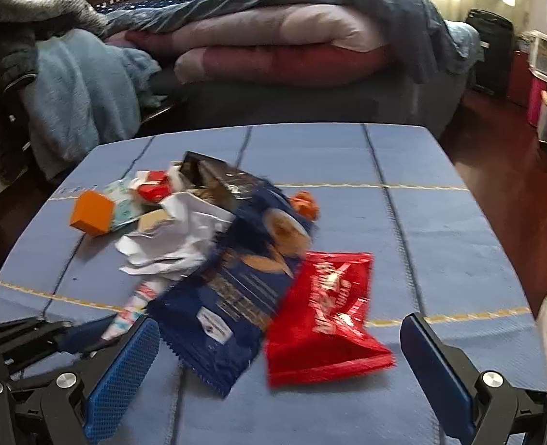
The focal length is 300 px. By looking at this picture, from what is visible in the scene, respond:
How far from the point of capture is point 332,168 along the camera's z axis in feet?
1.083

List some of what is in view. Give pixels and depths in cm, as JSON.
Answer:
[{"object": "dark blue snack bag", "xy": [234, 286], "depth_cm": 18.8}, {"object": "red wrapper", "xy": [325, 315], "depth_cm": 17.5}]

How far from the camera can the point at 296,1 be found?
0.446m

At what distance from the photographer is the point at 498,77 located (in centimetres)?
170.8

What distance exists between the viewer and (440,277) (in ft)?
0.687

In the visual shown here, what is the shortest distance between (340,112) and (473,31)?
1492 millimetres

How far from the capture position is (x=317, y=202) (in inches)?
11.39

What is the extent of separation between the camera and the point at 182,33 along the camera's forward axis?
0.663 meters

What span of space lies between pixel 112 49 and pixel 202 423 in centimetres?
81.3

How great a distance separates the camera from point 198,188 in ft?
0.889

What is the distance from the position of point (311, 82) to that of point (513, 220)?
1.014m

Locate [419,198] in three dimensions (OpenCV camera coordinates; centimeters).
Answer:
(15.1, -2.6, 28.1)

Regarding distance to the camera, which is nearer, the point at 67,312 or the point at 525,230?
the point at 67,312

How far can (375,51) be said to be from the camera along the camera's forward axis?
421 mm

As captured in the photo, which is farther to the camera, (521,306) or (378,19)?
(378,19)

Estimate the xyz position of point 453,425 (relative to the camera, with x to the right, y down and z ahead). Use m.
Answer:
(0.051, 0.057, 0.058)

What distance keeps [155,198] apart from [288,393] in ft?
0.695

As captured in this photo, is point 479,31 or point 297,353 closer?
point 297,353
